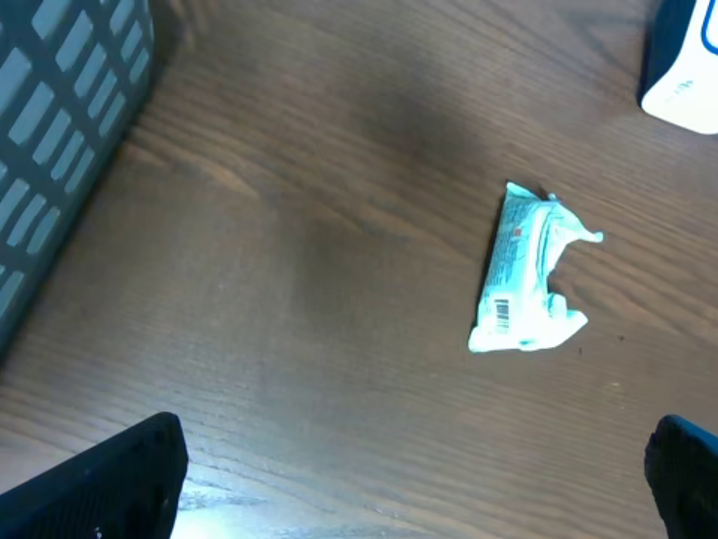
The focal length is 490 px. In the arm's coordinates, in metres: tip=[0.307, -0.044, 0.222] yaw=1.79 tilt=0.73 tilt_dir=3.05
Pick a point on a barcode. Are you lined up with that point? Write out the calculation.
Barcode: pixel (501, 301)
Spot straight below the gripper: (314, 401)
Error right in the picture ≈ 0.122 m
Error up in the picture ≈ 0.068 m
Picture right, in the arm's axes = (cos(yaw), sin(yaw)) = (cos(1.79), sin(1.79)) = (-0.217, 0.976)
Picture up, in the arm's axes = (-sin(yaw), cos(yaw)) = (-0.976, -0.217)
Move = error right * picture right + error up * picture up = 0.122 * (-0.217, 0.976) + 0.068 * (-0.976, -0.217) = (-0.093, 0.104) m
Goal = tip + move = (0.307, -0.044) + (-0.093, 0.104) = (0.214, 0.060) m
Distance to move = sqrt((-0.093)^2 + 0.104^2) = 0.140 m
Lined up (within 0.02 m)? 0.140 >= 0.02, so no
